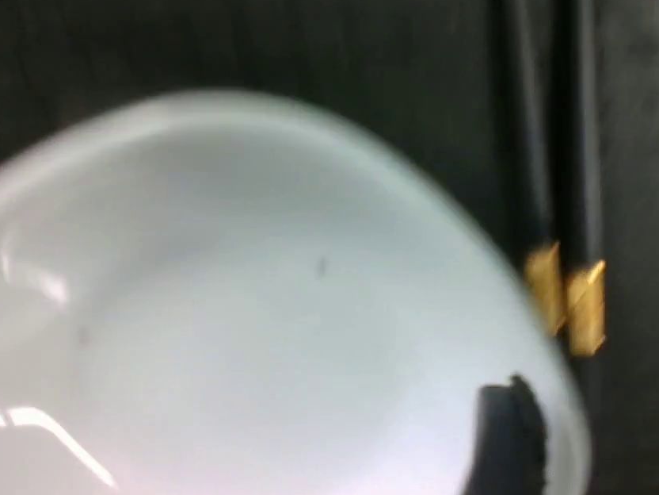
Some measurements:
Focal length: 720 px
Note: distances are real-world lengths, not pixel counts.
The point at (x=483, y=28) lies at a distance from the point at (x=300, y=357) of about 8.6 cm.
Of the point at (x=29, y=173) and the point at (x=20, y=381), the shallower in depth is the point at (x=29, y=173).
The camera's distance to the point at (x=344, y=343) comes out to 17.3 cm.
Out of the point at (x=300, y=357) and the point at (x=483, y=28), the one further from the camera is the point at (x=300, y=357).
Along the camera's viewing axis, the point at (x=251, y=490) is 18.5 cm out.
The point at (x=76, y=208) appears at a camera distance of 16.2 cm.
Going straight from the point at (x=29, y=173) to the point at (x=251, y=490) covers 9.2 cm.
